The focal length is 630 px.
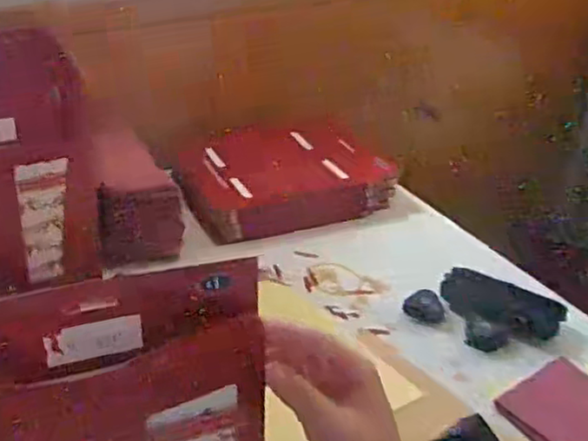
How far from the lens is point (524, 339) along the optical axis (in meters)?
0.673

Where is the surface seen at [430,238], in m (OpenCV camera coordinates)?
(0.152, 0.019, 0.812)

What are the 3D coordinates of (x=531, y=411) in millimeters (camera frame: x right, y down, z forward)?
(189, 158, 598)

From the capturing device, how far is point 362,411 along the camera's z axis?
422 millimetres

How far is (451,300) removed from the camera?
717 mm

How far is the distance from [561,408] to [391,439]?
9.48 inches

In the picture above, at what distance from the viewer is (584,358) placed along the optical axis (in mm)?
719

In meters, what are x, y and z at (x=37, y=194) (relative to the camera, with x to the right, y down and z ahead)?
(-0.265, -0.027, 0.612)

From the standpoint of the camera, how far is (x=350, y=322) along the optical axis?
26.93 inches

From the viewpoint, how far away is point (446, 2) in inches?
37.46

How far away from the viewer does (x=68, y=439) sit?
0.355 m

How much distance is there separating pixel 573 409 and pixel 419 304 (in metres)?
0.170

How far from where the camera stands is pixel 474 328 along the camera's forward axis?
68.5 centimetres

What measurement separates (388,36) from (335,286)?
0.452m

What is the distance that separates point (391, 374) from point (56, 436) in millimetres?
350

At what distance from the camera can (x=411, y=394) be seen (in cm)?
60.9
